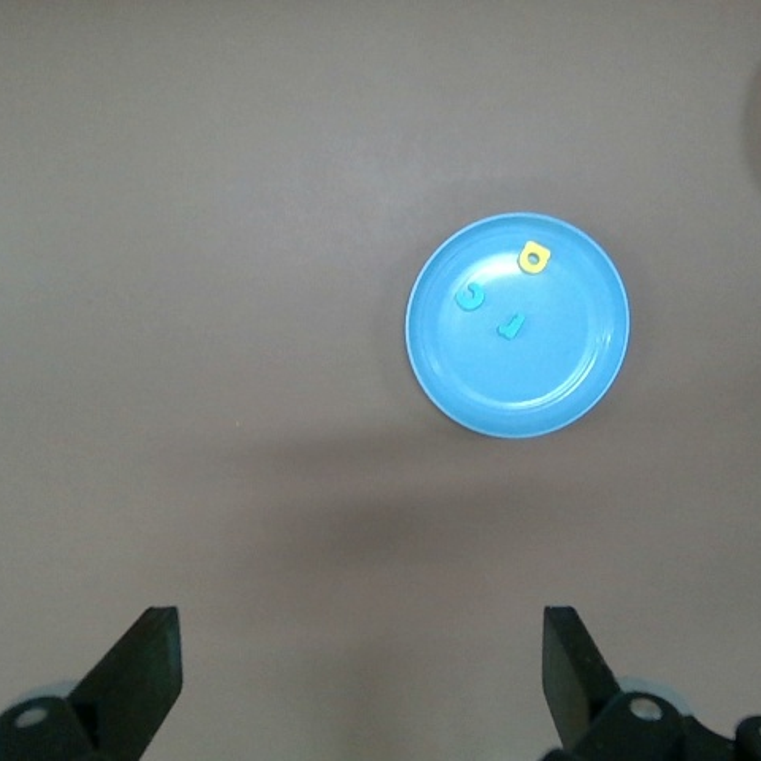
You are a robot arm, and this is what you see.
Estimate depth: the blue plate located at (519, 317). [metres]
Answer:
0.554
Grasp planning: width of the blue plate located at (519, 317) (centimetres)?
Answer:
19.6
